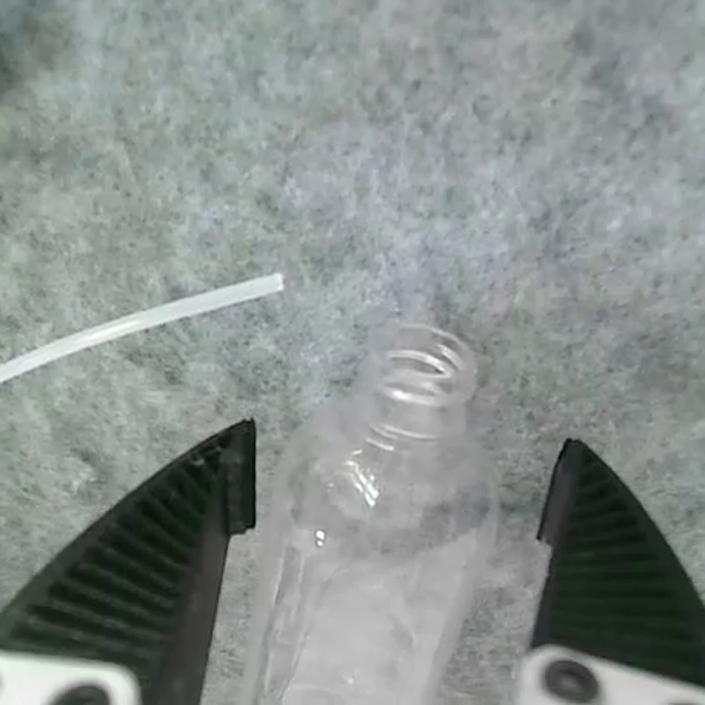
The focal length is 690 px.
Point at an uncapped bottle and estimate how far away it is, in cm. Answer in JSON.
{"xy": [396, 522], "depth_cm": 15.6}
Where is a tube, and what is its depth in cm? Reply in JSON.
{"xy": [66, 344], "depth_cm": 14.7}
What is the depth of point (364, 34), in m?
0.12
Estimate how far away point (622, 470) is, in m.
0.15
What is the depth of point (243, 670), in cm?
18.5
